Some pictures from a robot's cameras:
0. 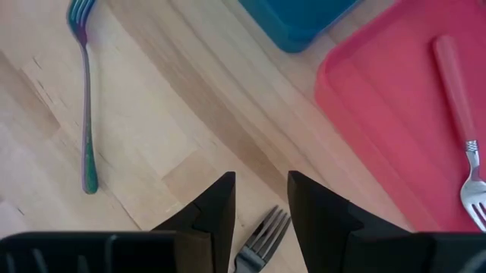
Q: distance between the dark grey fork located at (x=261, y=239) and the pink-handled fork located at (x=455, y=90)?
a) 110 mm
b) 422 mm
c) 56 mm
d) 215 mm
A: d) 215 mm
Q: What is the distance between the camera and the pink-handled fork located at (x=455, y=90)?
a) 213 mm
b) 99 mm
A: a) 213 mm
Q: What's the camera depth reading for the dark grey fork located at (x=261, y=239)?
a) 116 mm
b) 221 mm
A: b) 221 mm
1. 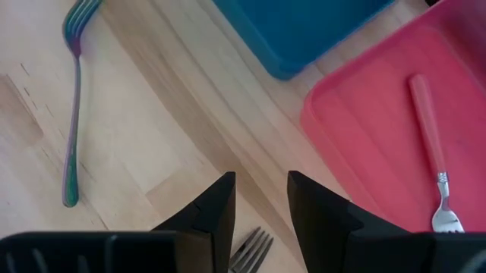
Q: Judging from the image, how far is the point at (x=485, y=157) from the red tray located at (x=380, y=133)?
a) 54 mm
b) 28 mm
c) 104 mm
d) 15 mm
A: c) 104 mm
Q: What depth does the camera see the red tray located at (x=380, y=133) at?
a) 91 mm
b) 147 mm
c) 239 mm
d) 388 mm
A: c) 239 mm
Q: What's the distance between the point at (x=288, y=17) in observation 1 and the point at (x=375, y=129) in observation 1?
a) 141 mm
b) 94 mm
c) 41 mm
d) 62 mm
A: a) 141 mm
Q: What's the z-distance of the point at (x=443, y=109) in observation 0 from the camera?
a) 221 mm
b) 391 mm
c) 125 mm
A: a) 221 mm
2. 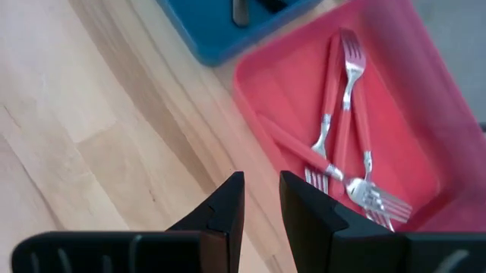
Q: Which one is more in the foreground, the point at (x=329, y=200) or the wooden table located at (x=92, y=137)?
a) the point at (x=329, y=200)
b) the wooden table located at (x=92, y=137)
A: a) the point at (x=329, y=200)
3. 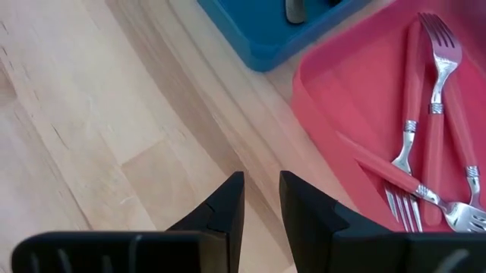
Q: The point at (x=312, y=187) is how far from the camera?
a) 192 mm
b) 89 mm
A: b) 89 mm
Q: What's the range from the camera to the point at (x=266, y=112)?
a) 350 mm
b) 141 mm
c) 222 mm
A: c) 222 mm
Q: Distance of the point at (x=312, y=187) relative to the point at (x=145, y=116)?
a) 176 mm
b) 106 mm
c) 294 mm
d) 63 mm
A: a) 176 mm
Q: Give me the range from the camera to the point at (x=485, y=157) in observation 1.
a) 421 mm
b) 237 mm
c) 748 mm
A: b) 237 mm
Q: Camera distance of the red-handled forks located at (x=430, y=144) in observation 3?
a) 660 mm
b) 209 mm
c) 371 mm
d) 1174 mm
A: b) 209 mm
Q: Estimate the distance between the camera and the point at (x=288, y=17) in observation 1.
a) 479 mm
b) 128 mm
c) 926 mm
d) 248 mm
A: d) 248 mm
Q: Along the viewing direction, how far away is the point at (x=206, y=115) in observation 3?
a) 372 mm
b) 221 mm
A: b) 221 mm
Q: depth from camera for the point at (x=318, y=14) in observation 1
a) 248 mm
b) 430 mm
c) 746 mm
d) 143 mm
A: a) 248 mm
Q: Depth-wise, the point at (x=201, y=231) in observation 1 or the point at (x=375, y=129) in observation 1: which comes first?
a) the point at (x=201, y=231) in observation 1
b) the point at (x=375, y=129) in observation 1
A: a) the point at (x=201, y=231) in observation 1
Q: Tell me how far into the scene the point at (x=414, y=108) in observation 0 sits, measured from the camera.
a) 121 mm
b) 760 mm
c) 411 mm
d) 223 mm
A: d) 223 mm
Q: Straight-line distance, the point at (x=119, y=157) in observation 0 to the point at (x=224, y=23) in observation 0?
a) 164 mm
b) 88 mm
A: a) 164 mm
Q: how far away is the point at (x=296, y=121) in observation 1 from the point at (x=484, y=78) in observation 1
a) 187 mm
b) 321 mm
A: a) 187 mm
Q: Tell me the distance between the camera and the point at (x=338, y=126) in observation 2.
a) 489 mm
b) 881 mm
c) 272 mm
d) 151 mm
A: c) 272 mm
